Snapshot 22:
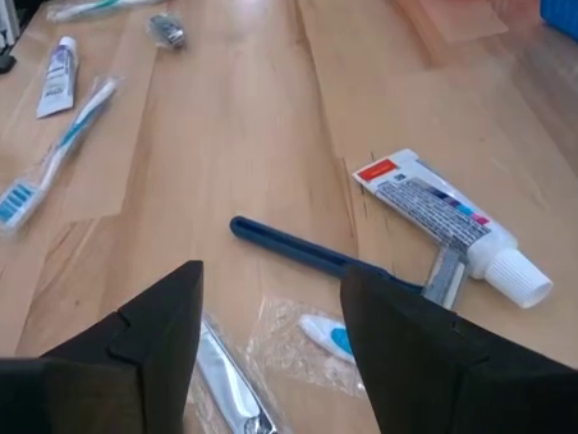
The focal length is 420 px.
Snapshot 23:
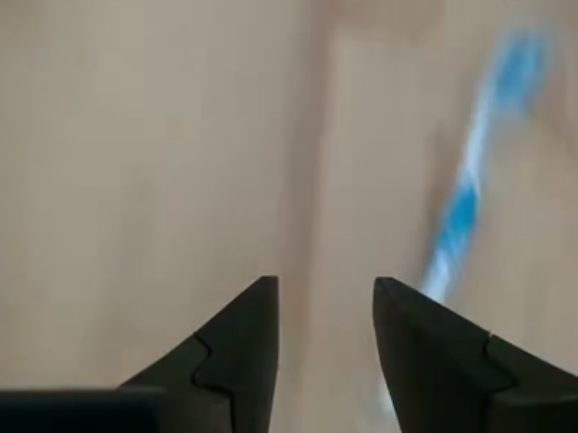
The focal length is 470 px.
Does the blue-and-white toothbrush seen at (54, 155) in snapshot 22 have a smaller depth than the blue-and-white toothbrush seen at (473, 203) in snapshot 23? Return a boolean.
false
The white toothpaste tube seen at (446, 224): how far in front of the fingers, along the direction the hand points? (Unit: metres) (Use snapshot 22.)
0.074 m
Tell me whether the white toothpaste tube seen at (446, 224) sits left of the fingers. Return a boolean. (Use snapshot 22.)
false
